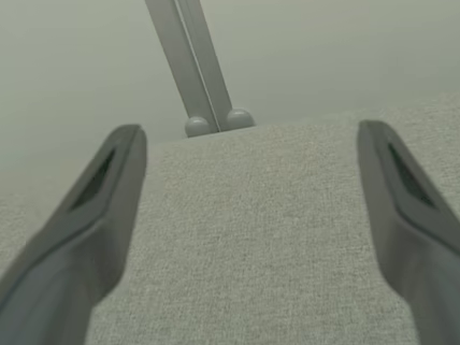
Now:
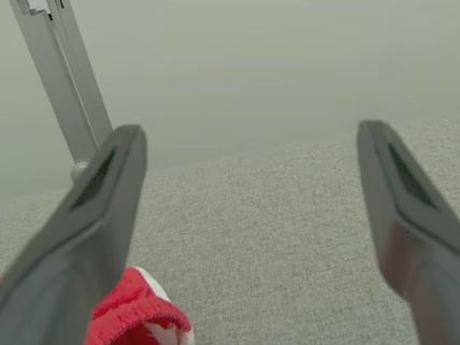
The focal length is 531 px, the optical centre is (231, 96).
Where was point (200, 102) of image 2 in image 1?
[314, 58]
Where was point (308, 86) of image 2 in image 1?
[431, 41]
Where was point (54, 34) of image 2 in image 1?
out of view
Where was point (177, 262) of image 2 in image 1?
[325, 210]
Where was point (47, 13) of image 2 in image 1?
out of view
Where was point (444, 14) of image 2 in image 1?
out of view
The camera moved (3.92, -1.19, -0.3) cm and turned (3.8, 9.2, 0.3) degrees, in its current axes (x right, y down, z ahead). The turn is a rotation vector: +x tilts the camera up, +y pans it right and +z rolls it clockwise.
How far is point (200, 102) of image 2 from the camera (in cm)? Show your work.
In image 1: (314, 58)
Lens distortion: small
Without the rotation = (314, 58) rotated by (-3.8, -9.2, -0.3) degrees = (228, 93)
Disparity in x = 228 - 200 = 28 px
Pixels from centre = 228 - 231 = -3 px
Depth = (focal length * move right - pixels from centre * move ahead) / disparity = (531 * 3.92 - (-3) * (-0.3)) / 28 = (2081.52 - 0.9) / 28 = 2080.62 / 28 = 74.3 cm
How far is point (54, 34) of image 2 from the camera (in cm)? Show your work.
In image 1: out of view, so can't triangulate
Depth: about 71.4 cm
